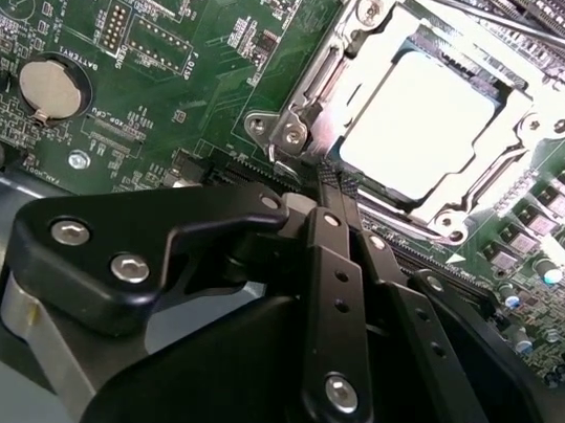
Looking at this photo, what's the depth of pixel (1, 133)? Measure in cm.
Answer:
15.6 cm
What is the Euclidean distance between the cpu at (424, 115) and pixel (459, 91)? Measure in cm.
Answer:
1.3 cm
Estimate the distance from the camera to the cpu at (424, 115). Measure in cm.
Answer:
13.7 cm
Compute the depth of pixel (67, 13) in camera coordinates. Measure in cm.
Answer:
13.4 cm
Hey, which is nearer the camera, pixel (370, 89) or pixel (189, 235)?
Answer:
Pixel (189, 235)
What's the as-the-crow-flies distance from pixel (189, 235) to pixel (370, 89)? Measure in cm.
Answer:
8.0 cm
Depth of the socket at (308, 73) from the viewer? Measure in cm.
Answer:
13.6 cm
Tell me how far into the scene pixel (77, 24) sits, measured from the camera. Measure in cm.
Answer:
13.6 cm
